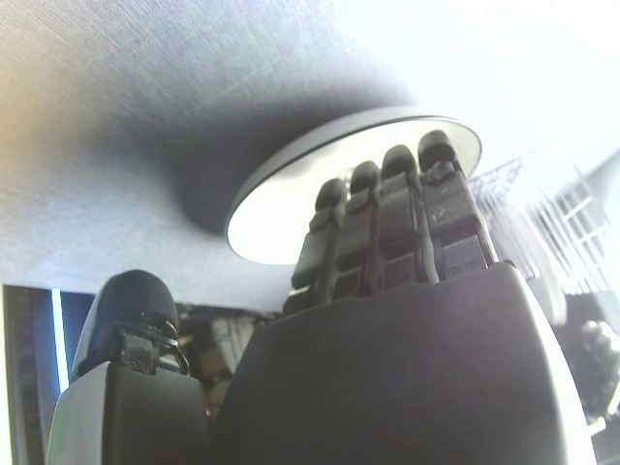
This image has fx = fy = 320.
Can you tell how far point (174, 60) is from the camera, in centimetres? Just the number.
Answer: 11.3
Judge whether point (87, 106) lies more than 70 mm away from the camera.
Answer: yes
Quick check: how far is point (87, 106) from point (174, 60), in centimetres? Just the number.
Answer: 3.7
